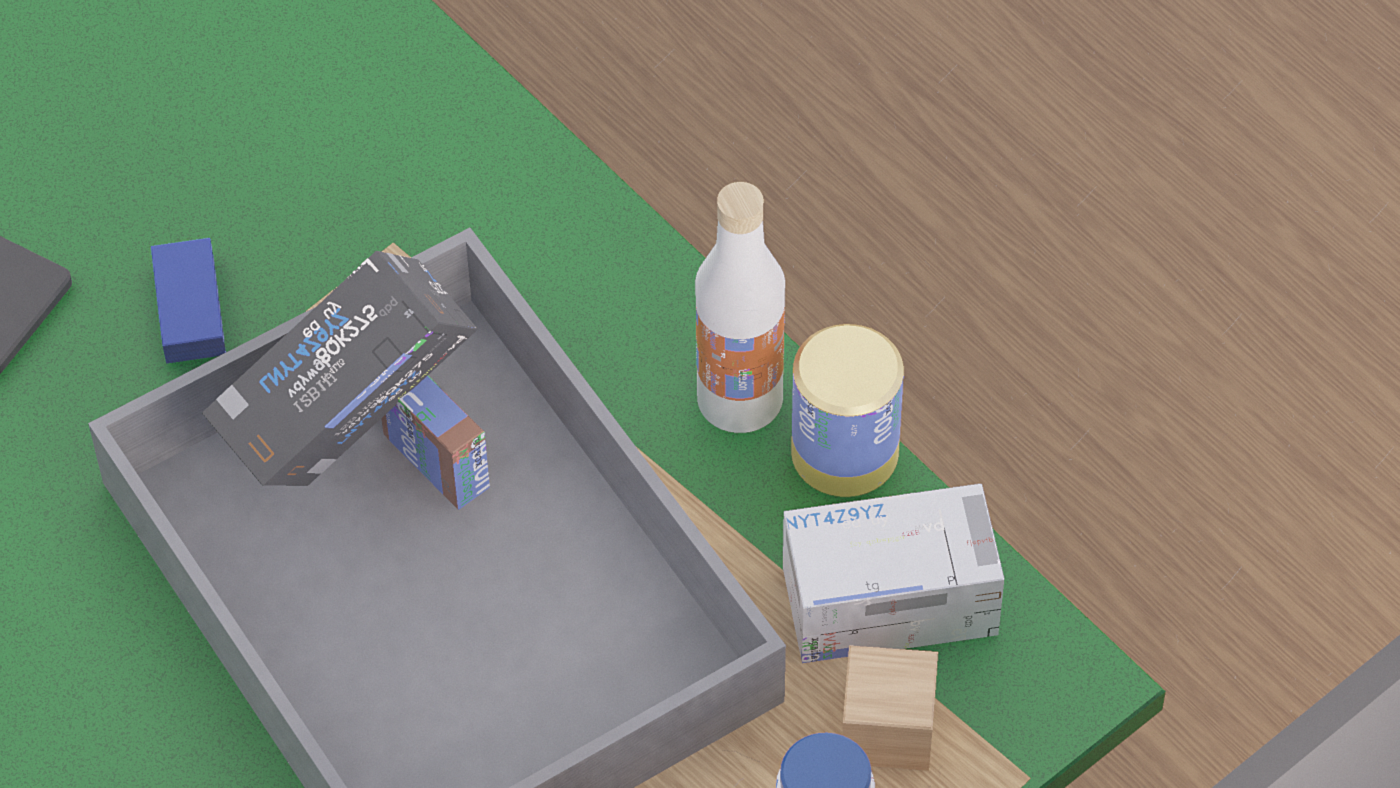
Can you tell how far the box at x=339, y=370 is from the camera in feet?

approximately 8.6 ft

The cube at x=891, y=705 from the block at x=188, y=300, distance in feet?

approximately 2.0 ft

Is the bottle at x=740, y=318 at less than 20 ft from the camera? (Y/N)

Y

